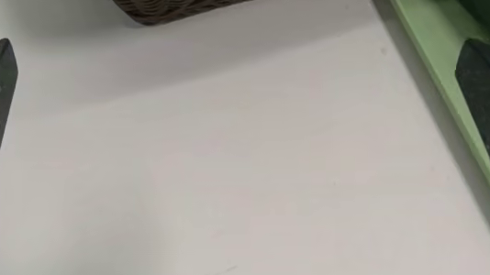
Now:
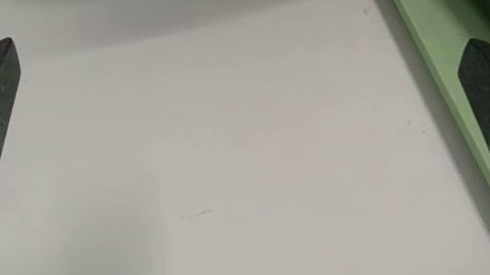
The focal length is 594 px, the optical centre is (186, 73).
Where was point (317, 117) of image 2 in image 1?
[338, 166]
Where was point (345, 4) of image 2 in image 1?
[361, 42]
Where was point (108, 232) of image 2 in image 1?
out of view
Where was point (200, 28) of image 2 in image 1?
[216, 75]
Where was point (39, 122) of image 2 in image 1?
[60, 178]
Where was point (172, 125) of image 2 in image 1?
[193, 178]
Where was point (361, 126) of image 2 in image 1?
[384, 174]
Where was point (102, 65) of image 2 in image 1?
[120, 117]
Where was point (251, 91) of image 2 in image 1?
[271, 140]
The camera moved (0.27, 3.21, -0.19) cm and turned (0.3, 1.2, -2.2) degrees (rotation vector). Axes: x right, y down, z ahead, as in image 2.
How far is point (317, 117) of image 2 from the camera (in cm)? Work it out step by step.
In image 1: (338, 166)
Lens distortion: small
Corrected for the turn = (338, 166) rotated by (-0.3, -1.2, 2.2) degrees = (321, 174)
Disparity in y = 174 - 117 = 57 px
Pixels from centre = 174 - 73 = 101 px
Depth = (focal length * move down - pixels from centre * move ahead) / disparity = (594 * 3.21 - 101 * (-0.19)) / 57 = (1906.74 - (-19.19)) / 57 = 1925.93 / 57 = 33.8 cm
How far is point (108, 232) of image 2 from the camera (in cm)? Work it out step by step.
In image 1: out of view, so can't triangulate
Estimated depth ~ 31.0 cm
